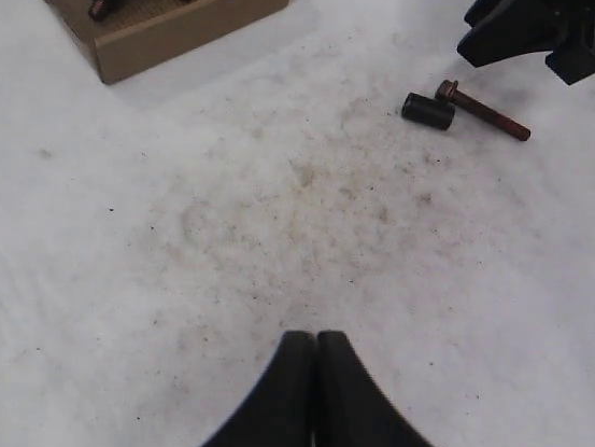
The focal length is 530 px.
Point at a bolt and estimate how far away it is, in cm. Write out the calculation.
Position in the image: (448, 93)
Edges: (440, 86), (529, 131)
Span in the image = sqrt((529 - 440)**2 + (131 - 86)**2) = 100 px
Actual span ~ 7.2 cm
Distance = focal length * actual span / span in the image = 530 * 7.2 / 100 = 38.2 cm
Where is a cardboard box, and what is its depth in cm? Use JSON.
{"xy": [154, 28], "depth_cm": 33.2}
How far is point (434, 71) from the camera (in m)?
0.404
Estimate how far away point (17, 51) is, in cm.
34.9
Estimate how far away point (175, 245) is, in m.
0.316
